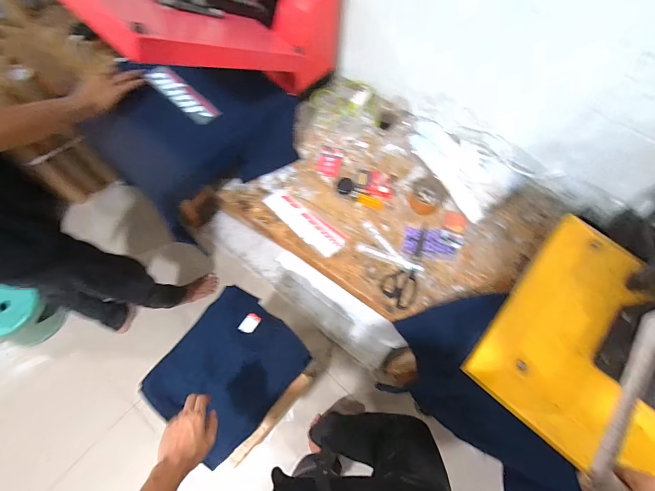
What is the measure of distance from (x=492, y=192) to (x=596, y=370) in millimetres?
452

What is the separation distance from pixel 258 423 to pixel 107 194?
129.5 cm

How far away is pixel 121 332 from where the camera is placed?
53.57 inches

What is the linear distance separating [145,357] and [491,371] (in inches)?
52.84

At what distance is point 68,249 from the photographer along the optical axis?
941 millimetres

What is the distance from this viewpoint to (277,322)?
898mm

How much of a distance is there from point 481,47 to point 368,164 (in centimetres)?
37.7

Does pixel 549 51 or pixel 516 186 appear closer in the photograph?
pixel 549 51

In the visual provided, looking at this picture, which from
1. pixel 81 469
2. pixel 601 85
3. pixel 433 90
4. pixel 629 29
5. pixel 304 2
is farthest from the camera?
pixel 81 469

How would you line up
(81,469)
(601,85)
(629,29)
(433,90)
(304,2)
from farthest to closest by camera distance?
(81,469)
(433,90)
(304,2)
(601,85)
(629,29)

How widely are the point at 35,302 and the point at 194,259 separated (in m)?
0.583

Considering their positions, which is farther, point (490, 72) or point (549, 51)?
point (490, 72)

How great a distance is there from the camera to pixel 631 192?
2.440 feet

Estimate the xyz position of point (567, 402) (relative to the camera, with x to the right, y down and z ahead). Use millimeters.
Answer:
(361, 237, 498)

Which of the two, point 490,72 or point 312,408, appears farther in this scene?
point 312,408

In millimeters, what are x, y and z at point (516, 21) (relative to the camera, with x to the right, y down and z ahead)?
(418, -495, 732)

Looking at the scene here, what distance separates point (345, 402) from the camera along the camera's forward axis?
52.06 inches

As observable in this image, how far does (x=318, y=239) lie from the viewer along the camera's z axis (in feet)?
2.591

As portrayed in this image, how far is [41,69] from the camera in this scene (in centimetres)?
113.6

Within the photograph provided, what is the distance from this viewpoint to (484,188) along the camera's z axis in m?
0.810

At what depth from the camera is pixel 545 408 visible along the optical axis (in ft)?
1.625

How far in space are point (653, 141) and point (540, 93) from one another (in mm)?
233

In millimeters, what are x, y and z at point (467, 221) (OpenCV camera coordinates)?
(349, -59, 823)
